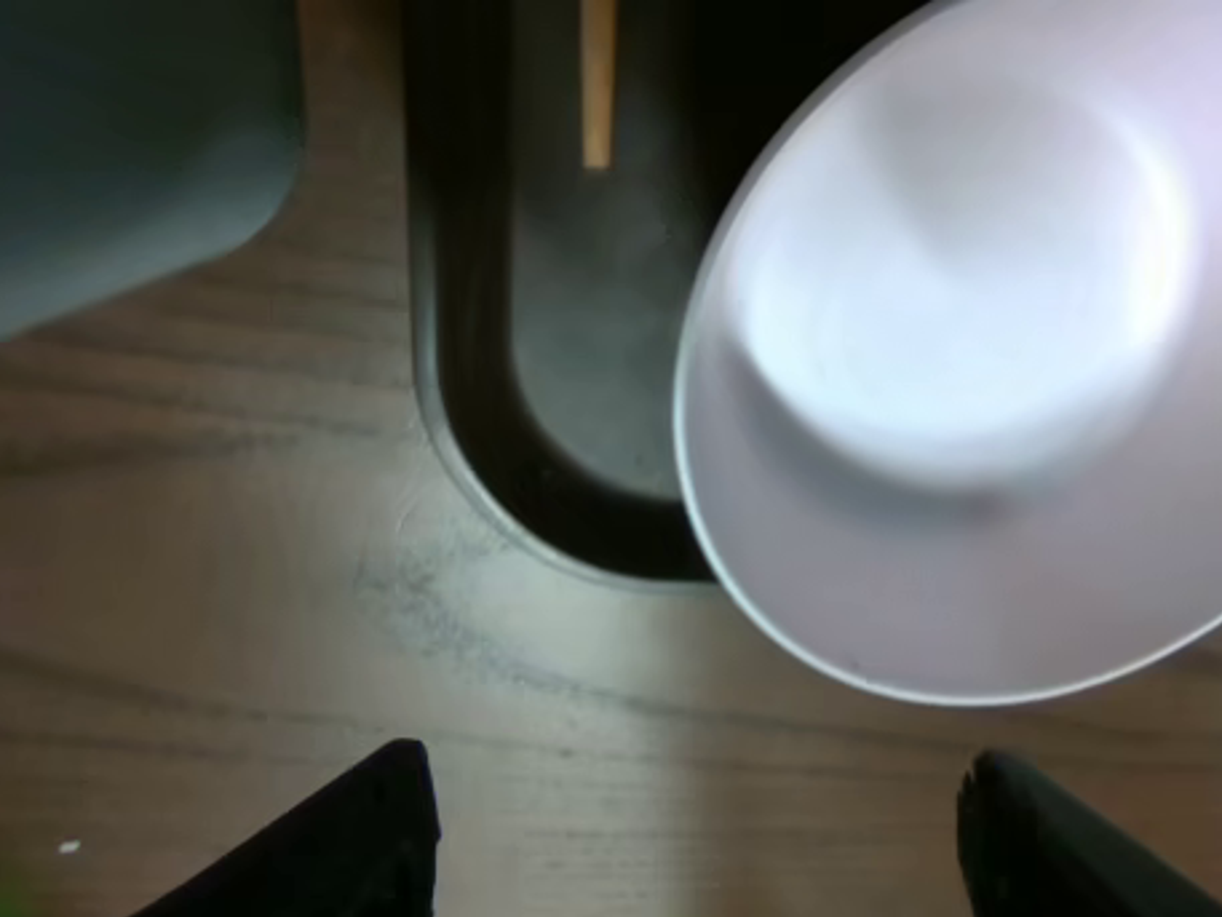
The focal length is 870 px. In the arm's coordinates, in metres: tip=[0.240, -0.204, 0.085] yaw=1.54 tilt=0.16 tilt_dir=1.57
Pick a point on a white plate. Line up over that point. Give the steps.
White plate: at (958, 600)
Where the gripper would land: (626, 452)
Offset right in the picture ~ 0.064 m
Offset up in the picture ~ -0.024 m
Picture right, in the arm's axes = (cos(yaw), sin(yaw)) = (cos(1.54), sin(1.54)) = (0.031, 1.000)
Picture up, in the arm's axes = (-sin(yaw), cos(yaw)) = (-1.000, 0.031)
Move = offset right * picture right + offset up * picture up = 0.064 * (0.031, 1.000) + (-0.024) * (-1.000, 0.031) = (0.026, 0.063) m
Target = tip + move = (0.240, -0.204) + (0.026, 0.063) = (0.266, -0.141) m
Distance to move = sqrt(0.026**2 + 0.063**2) = 0.068 m
Lined up before the move (within 0.02 m)? 0.068 >= 0.02, so no
